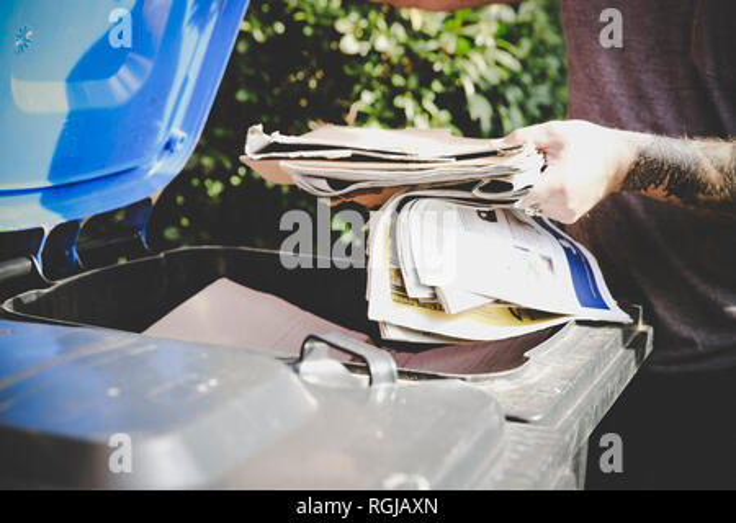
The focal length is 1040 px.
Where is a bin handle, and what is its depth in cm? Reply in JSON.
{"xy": [359, 350], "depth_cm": 97.5}
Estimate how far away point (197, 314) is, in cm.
130.0
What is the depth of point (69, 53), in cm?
133.0
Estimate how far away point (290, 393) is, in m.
0.92
